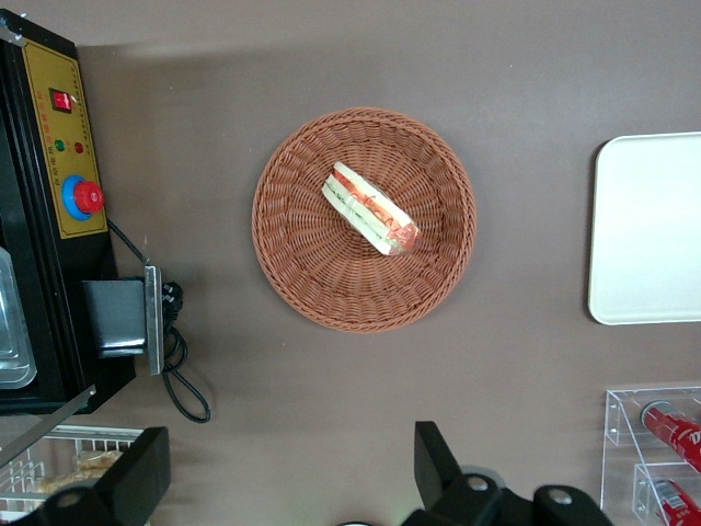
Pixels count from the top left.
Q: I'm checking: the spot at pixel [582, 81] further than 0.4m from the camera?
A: yes
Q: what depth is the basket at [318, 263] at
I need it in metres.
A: around 0.608m
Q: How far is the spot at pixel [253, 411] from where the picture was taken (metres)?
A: around 0.669m
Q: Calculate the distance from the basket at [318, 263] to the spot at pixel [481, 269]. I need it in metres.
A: around 0.235m
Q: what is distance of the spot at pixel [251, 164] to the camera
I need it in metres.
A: around 0.597m
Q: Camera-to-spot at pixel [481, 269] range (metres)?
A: around 0.613m
